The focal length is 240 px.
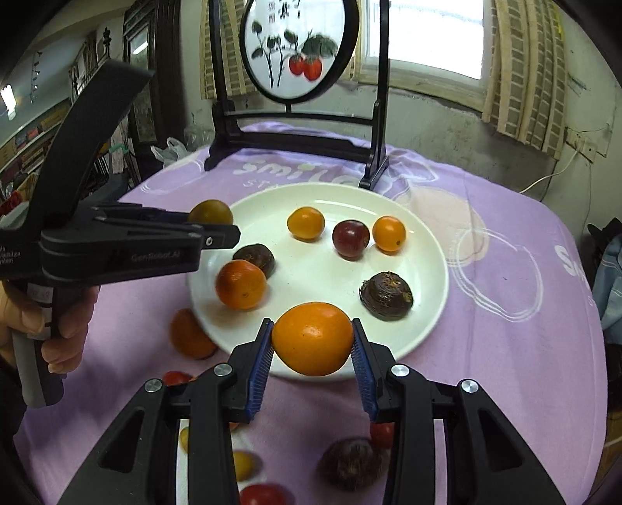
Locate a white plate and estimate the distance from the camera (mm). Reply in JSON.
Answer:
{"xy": [424, 311], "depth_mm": 185}

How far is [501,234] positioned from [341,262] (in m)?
0.248

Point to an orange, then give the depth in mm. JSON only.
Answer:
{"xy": [241, 284], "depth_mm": 183}

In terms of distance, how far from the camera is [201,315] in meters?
0.172

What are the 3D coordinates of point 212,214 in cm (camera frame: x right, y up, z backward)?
(-7.7, 3.8, -16.9)

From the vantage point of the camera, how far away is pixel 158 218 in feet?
0.500

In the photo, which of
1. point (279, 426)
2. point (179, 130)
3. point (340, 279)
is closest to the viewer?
point (279, 426)

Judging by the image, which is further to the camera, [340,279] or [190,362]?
[340,279]

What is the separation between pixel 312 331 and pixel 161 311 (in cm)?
19.9

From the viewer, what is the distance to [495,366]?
0.513 ft

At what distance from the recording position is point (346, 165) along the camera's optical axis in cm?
40.6

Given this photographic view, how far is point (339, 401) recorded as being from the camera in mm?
158

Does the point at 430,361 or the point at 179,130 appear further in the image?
the point at 179,130

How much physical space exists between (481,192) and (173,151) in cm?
123.7

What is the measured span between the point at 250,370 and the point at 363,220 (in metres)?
0.246

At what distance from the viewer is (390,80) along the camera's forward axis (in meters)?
0.695

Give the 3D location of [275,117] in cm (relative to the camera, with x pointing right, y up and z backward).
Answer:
(-7.1, 27.6, -38.7)

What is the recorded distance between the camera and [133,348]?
0.591 feet

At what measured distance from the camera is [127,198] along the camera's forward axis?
0.377m
